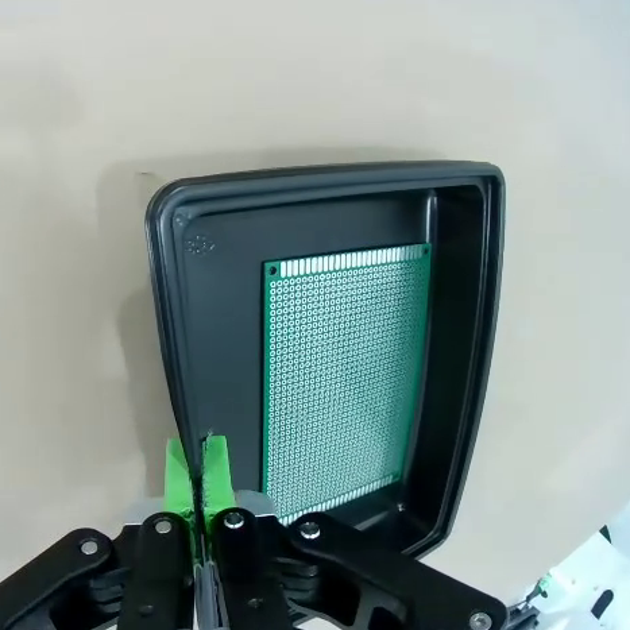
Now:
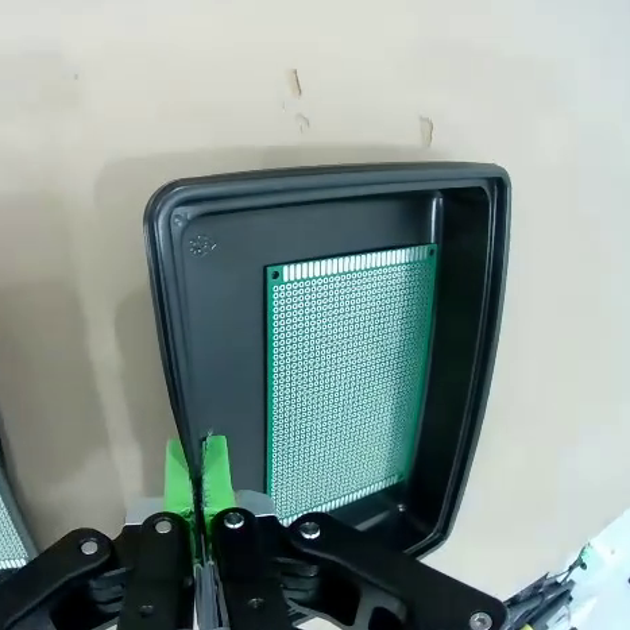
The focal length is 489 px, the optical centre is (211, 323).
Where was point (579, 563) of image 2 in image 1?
[538, 591]
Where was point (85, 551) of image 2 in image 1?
on the gripper
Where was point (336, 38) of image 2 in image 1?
[16, 102]
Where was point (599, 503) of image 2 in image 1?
[526, 556]
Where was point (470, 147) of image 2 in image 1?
hidden
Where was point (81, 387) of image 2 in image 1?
out of view
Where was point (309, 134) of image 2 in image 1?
out of view
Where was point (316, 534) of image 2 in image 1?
on the gripper
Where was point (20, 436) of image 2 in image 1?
out of view
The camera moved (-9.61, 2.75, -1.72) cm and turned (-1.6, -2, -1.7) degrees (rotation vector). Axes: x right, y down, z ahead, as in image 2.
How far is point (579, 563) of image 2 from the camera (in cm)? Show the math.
Same point in image 1: (538, 591)
Lens distortion: too large to triangulate
Depth by eye: about 62.4 cm
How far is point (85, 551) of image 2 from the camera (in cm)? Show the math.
Same point in image 1: it moves with the camera, so can't triangulate
Depth by eye: about 9.2 cm
